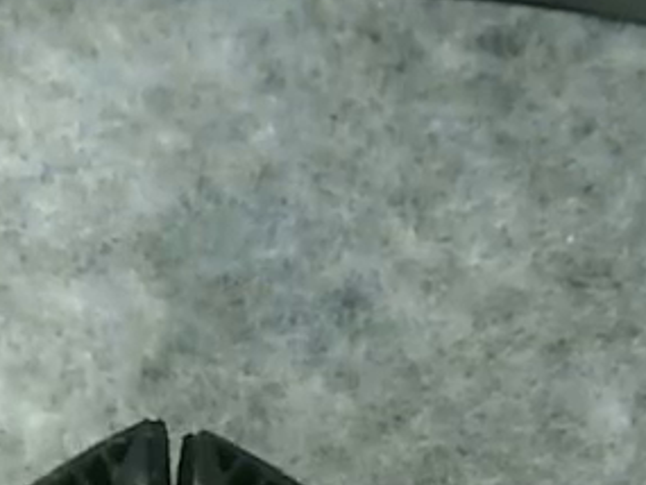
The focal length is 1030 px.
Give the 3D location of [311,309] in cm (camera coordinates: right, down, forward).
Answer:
(-0.1, 0.8, 12.8)

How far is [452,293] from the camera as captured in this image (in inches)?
5.10

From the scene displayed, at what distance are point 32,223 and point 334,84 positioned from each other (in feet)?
0.13

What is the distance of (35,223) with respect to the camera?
0.12 metres

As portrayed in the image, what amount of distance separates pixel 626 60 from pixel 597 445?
48mm

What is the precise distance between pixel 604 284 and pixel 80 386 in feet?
0.22

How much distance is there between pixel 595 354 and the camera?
5.21 inches

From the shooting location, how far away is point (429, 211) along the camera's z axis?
128 millimetres

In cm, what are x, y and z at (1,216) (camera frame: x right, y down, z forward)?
(-3.9, -0.3, 12.3)

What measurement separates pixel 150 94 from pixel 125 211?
0.01m

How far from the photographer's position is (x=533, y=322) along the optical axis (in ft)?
0.43

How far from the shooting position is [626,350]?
0.435 feet

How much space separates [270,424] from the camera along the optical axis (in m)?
0.13

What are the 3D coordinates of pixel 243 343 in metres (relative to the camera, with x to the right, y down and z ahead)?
(-0.010, 0.013, 0.128)

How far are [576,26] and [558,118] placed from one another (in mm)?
11

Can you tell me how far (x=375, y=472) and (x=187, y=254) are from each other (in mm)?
37

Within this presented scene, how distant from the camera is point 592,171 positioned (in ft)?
0.42

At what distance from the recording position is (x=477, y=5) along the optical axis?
12.4cm
